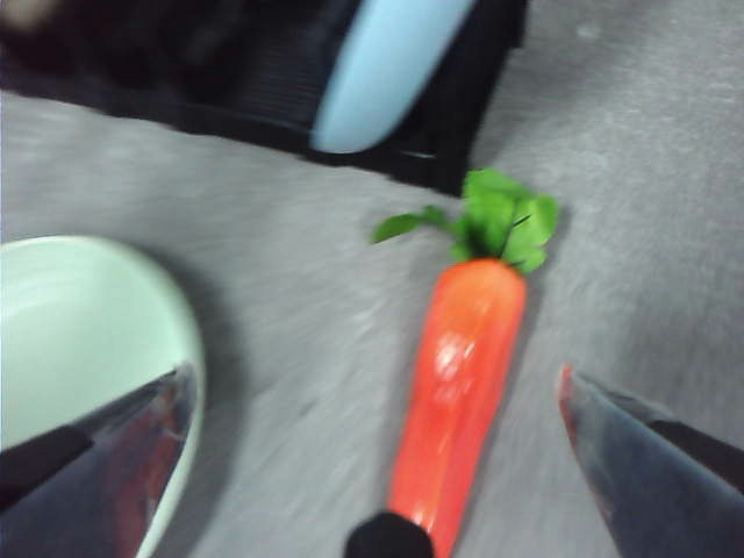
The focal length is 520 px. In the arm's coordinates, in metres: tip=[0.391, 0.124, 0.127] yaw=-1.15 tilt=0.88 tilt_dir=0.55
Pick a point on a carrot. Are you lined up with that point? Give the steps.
Carrot: at (464, 385)
Where the gripper would land if lowered vertically: (409, 439)
Error right in the image ≈ 0.022 m
Error up in the image ≈ 0.018 m
Image right, in the arm's axes = (cos(yaw), sin(yaw)) = (cos(-1.15), sin(-1.15)) = (0.408, -0.913)
Image up, in the arm's axes = (-sin(yaw), cos(yaw)) = (0.913, 0.408)
Move = error right · image right + error up · image up = 0.022 · (0.408, -0.913) + 0.018 · (0.913, 0.408) = (0.025, -0.013) m
New position = tip + move = (0.391, 0.124) + (0.025, -0.013) = (0.416, 0.111) m
Distance to move = √(0.025² + (-0.013)²) = 0.028 m
Lined up (within 0.02 m)? 0.028 ≥ 0.02, so no
